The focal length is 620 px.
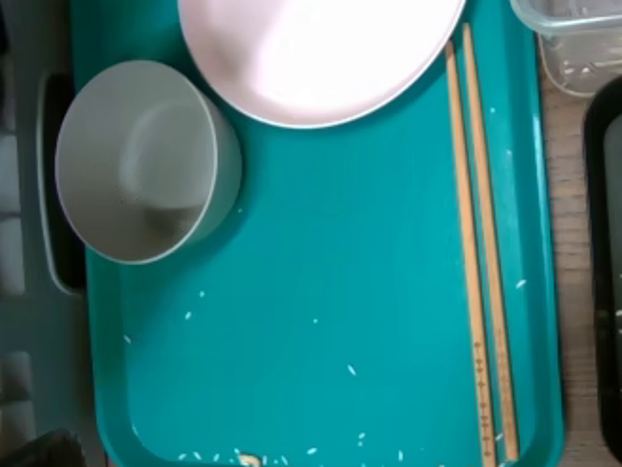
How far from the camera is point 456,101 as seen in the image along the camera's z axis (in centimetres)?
33.3

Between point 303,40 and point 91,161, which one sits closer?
point 303,40

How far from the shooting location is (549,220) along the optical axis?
30.2 centimetres

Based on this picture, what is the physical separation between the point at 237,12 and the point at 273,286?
172mm

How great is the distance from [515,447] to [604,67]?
20.2cm

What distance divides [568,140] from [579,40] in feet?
0.227

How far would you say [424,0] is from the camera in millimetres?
331

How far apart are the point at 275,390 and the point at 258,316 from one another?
4.7 centimetres

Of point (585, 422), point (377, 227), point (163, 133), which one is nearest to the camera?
point (585, 422)

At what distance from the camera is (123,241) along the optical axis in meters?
0.396

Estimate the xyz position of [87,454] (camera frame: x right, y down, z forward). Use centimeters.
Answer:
(-15.1, 15.1, 43.4)

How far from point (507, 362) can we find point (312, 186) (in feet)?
0.499

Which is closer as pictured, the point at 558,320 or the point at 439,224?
the point at 558,320

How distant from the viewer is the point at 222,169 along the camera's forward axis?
1.159 feet

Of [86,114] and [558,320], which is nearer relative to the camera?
[558,320]

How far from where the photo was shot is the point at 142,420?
0.429 m

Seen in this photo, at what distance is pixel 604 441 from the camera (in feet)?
0.986

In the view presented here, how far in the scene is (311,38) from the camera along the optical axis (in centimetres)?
37.0

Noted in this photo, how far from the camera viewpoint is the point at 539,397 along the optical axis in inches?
12.27

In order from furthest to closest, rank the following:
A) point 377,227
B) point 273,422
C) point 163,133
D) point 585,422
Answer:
1. point 163,133
2. point 273,422
3. point 377,227
4. point 585,422

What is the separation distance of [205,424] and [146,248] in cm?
12.0

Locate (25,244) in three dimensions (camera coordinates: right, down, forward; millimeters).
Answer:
(-178, 7, 407)

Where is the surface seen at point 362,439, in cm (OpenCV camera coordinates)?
(3.1, 12.2, 35.9)
